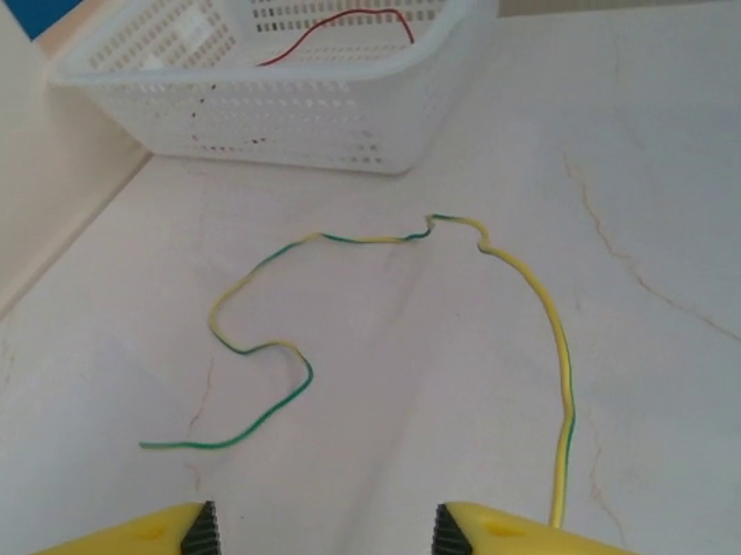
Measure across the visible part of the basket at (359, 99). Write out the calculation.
True span ≈ 30.3 cm
Edge pixels: (70, 86), (461, 86)
Span in the image = 461 - 70 = 391 px
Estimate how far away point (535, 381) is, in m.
0.267
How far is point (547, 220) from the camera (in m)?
0.327
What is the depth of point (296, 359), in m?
0.321
